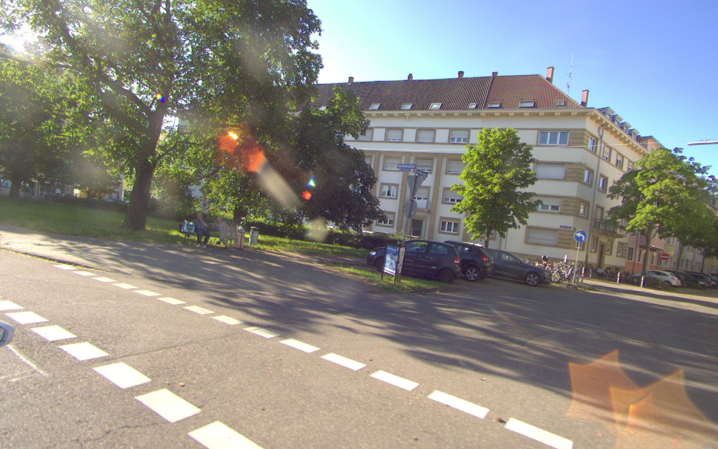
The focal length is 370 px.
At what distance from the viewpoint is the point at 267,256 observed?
46.0 feet

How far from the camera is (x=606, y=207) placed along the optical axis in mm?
39620

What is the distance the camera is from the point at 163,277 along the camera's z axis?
8.24 metres

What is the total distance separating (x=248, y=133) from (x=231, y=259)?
794cm

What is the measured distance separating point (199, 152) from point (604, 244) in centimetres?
4103

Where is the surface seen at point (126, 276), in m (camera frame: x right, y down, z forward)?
(-4.86, 0.84, 7.68)

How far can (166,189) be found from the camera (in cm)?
2230

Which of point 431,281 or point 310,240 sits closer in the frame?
point 431,281

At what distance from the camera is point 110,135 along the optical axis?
47.1 feet

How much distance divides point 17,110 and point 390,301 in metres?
16.8

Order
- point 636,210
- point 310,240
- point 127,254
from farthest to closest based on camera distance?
point 636,210, point 310,240, point 127,254

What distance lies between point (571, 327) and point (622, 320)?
354 centimetres

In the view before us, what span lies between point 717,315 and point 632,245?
3648 centimetres

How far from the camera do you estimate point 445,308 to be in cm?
887

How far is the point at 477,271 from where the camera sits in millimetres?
15807

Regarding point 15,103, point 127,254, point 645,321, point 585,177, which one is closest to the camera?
point 127,254

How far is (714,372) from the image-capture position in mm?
6109

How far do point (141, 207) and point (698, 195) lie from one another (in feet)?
135

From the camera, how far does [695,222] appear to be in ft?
109

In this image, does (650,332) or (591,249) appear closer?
(650,332)

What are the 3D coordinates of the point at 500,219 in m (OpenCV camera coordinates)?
(9.03, -0.94, 23.90)

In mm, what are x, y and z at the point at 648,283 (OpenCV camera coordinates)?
(25248, 4157, 32350)

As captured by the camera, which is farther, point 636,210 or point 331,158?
point 636,210
